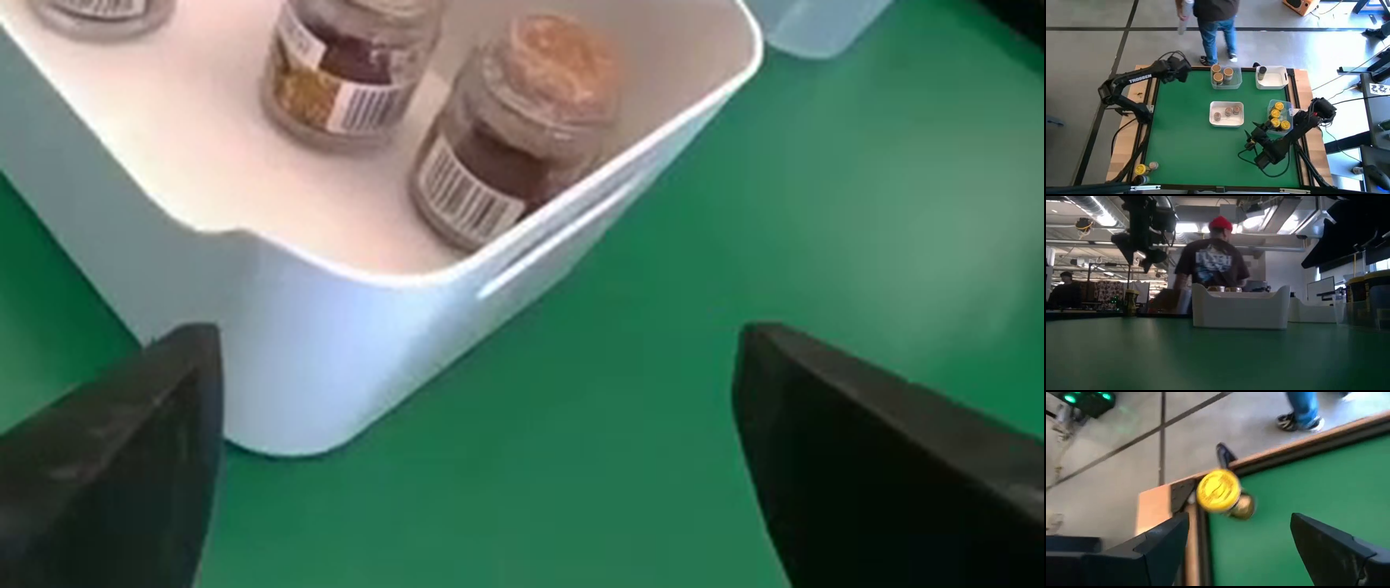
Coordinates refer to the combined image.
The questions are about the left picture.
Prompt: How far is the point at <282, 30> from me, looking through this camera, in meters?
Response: About 0.250 meters.

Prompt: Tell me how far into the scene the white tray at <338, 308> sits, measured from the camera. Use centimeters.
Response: About 16.9 centimeters.

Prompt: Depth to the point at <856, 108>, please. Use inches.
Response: About 15.0 inches.

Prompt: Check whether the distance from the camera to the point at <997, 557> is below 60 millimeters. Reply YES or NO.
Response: NO.

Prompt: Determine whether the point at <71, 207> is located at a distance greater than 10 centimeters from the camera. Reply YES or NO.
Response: YES.

